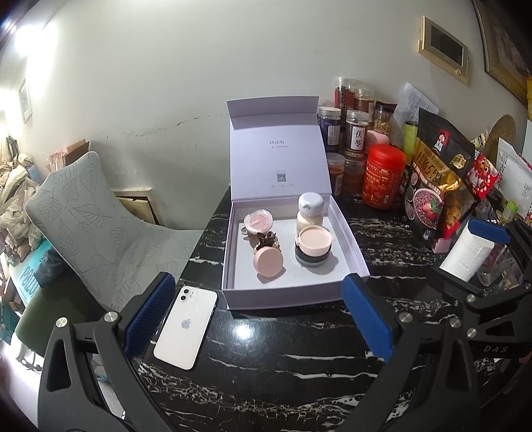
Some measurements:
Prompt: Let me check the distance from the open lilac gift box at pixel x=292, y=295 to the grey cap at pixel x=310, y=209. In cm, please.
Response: approximately 16.4 cm

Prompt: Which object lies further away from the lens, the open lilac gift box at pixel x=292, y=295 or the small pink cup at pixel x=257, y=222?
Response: the small pink cup

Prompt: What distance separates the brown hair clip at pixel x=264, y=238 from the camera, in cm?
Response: approximately 37.2 cm

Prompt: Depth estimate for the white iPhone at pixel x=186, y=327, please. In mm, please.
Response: approximately 271 mm

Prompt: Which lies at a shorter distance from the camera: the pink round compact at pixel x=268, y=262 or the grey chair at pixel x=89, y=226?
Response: the pink round compact

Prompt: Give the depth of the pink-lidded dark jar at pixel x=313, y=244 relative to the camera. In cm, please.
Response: approximately 33.7 cm

